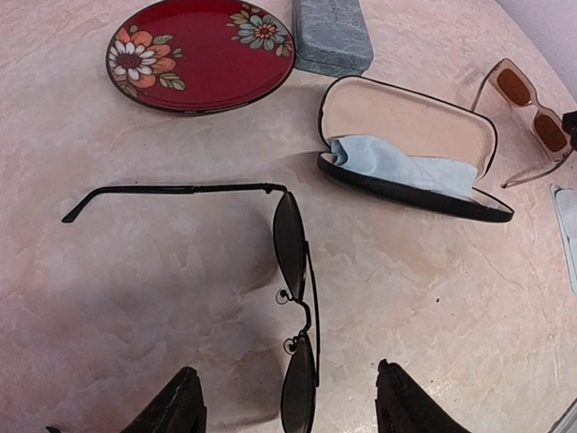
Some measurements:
Prompt: So how much further back is the spot at (x=573, y=196) than the spot at (x=129, y=195), then? Round it. Use a full sentence.
Response: The range offset of the spot at (x=573, y=196) beyond the spot at (x=129, y=195) is 11 cm.

Prompt: How far would I have to move to get from the spot at (x=229, y=121) to the spot at (x=197, y=192) in a straight line? Round it. Use a full sentence.
Response: Going straight from the spot at (x=229, y=121) to the spot at (x=197, y=192) covers 6 cm.

Prompt: how far away is the spot at (x=288, y=357) from the camera in this shot
Round it. Use a full sentence.
Response: The photo places the spot at (x=288, y=357) at a depth of 18 cm.

Prompt: is the spot at (x=197, y=192) further away than 40 cm from cam
Yes or no?
Response: No.

Prompt: How far away does the spot at (x=229, y=121) sit from the point where this was shot? Round it. Use a full sentence.
Response: The distance from the camera to the spot at (x=229, y=121) is 24 cm.

Prompt: 10 cm: is the spot at (x=392, y=255) farther than that from the camera? Yes or no?
Response: Yes.

